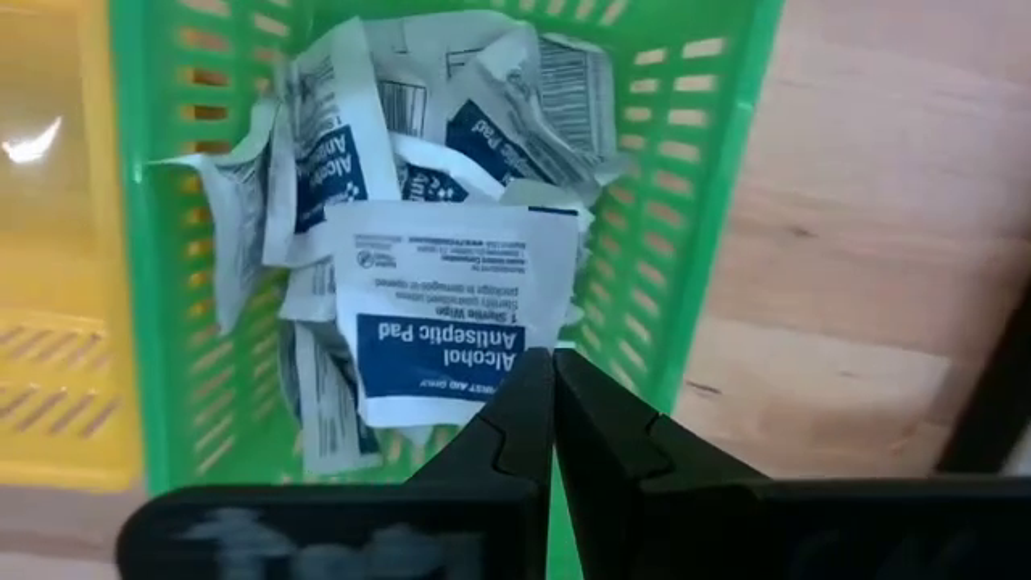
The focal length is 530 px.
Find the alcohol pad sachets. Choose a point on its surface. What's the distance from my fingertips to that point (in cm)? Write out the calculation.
Where the fingertips would meet: at (565, 379), depth ≈ 10.9 cm
Alcohol pad sachets: at (437, 306), depth ≈ 11.3 cm
Forward = object depth - fingertip depth = 11.3 - 10.9 = 0.4 cm
Right of the fingertips ≈ -2.7 cm
Down from the fingertips ≈ -1.5 cm
Distance = sqrt(forward^2 + right^2 + down^2) = sqrt(0.4^2 + (-2.7)^2 + (-1.5)^2) = 3.1 cm
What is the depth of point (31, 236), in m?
0.151
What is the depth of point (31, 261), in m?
0.153
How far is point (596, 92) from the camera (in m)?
0.132
